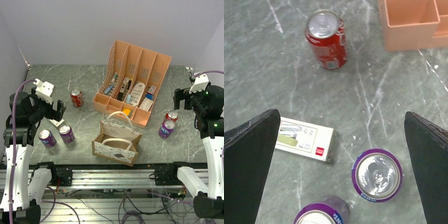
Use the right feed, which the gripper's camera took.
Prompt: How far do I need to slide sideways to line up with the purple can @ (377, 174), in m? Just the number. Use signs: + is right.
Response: +0.040

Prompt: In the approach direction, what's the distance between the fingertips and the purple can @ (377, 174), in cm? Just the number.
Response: 1.7

